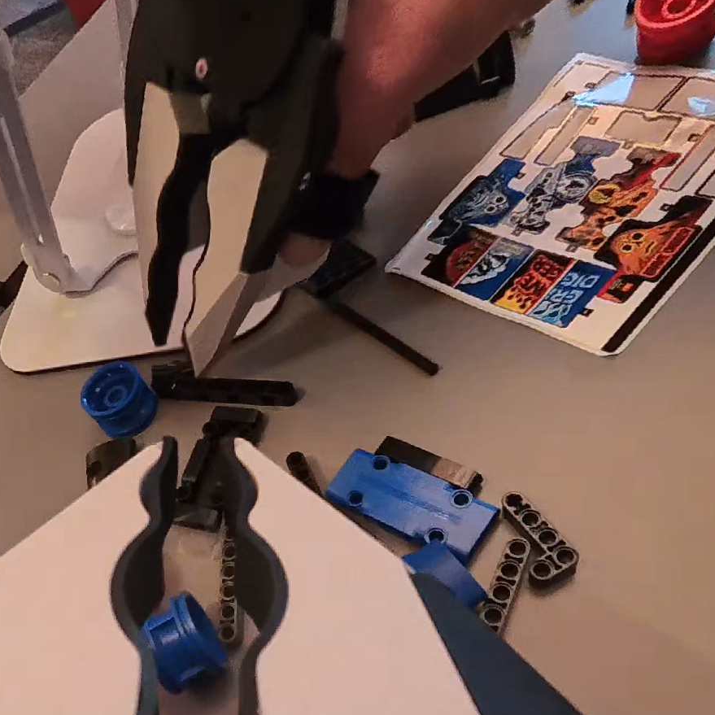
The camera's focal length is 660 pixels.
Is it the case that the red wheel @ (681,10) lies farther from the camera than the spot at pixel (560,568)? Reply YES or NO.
YES.
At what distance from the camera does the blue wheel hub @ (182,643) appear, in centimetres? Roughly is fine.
19 centimetres.
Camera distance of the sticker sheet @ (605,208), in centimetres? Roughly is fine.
32 centimetres.
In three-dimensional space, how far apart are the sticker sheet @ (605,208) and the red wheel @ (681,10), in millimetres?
105 millimetres.
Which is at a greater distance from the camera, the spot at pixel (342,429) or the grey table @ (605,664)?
The spot at pixel (342,429).
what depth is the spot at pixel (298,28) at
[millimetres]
212 millimetres.
